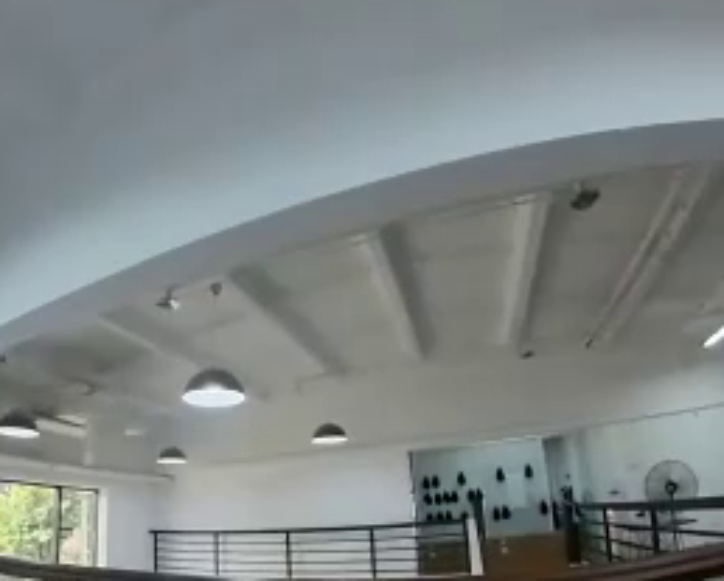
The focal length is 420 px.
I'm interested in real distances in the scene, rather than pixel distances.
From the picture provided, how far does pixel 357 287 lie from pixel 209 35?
3.35m

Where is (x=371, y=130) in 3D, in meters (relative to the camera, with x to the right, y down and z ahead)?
(0.044, -0.573, 1.556)

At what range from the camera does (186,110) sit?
6.588ft

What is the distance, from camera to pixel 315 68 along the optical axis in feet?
6.02

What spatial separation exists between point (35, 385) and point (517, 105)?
706.8 cm

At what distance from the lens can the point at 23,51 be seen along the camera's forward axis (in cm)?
203.7

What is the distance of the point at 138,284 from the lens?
171.1 cm

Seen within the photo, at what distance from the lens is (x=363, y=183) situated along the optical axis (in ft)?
4.73

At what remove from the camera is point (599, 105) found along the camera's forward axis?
1.37m

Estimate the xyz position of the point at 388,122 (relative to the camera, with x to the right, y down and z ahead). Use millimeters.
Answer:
(104, -600, 1551)

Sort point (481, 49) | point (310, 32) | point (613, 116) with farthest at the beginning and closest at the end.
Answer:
point (310, 32)
point (481, 49)
point (613, 116)

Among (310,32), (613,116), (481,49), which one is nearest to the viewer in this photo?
(613,116)

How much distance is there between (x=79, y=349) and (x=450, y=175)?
5.64m

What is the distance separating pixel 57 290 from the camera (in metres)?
1.71

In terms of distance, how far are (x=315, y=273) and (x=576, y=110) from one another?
3.66 metres

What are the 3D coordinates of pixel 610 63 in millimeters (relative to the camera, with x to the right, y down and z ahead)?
(892, -831, 1446)

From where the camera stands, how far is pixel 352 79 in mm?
1728

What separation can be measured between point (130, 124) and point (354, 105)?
1.34 meters

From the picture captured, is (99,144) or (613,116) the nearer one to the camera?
(613,116)

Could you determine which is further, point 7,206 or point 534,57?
point 7,206

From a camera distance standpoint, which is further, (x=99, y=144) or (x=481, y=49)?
(x=99, y=144)

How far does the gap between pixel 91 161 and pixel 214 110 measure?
849 millimetres

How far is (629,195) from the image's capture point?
390.7 cm
